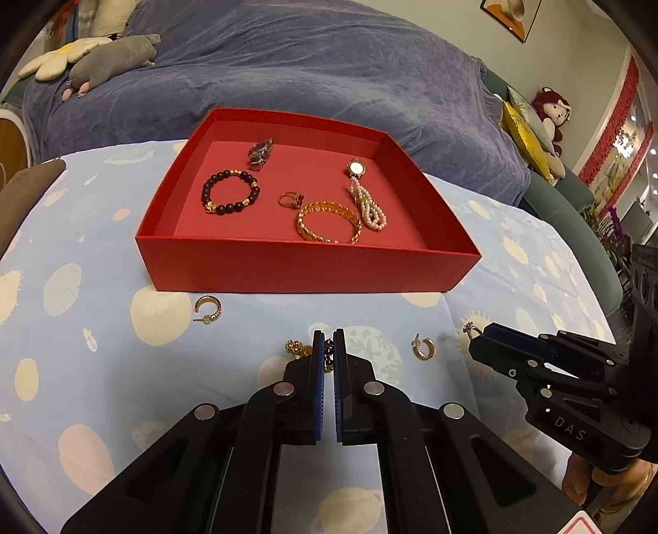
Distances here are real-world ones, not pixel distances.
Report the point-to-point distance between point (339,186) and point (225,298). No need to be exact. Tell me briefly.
Approximately 183 millimeters.
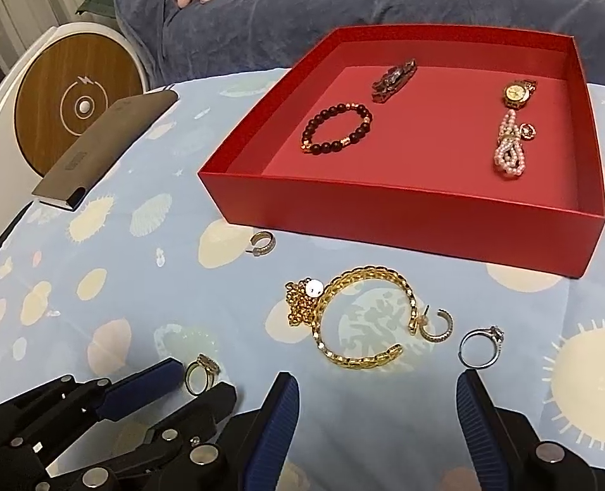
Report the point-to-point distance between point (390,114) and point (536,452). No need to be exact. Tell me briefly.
Approximately 296 millimeters.
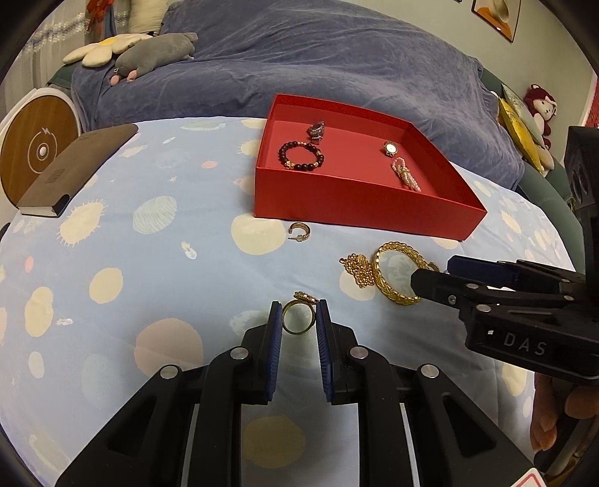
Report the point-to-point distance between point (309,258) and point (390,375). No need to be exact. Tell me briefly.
Approximately 123 millimeters.
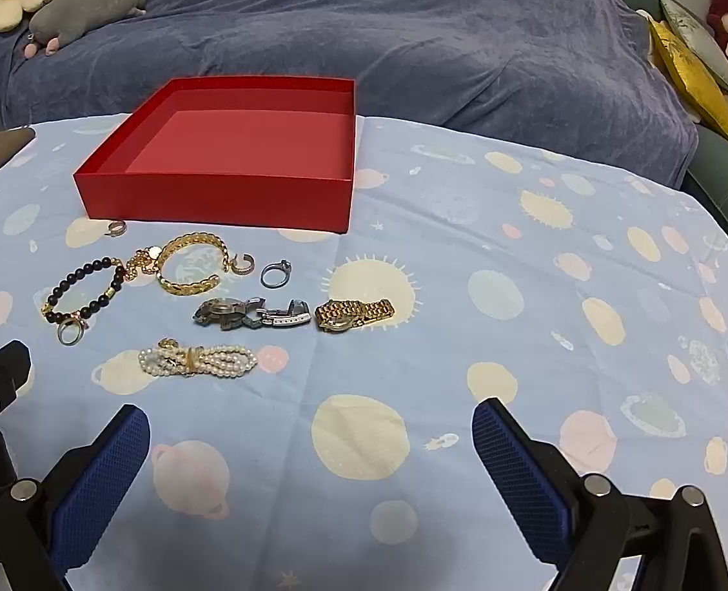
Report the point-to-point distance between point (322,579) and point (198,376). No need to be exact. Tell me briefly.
Approximately 135 millimeters.
